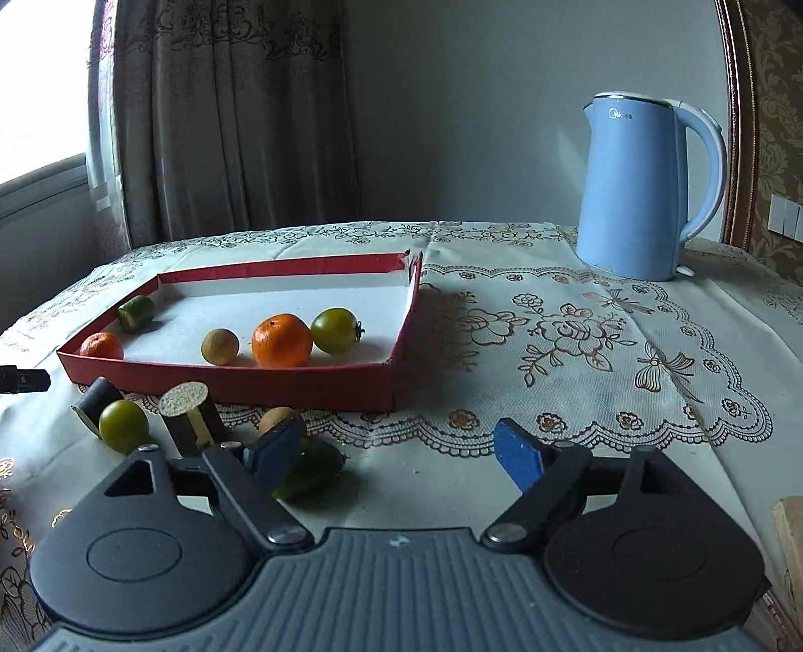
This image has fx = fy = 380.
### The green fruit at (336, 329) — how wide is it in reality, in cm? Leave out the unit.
3.4

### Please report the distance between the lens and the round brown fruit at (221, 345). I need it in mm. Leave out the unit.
260

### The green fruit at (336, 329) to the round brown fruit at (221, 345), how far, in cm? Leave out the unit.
8.9

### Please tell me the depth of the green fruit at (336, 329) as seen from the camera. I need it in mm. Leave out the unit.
262

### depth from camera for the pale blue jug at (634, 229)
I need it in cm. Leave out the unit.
37.1

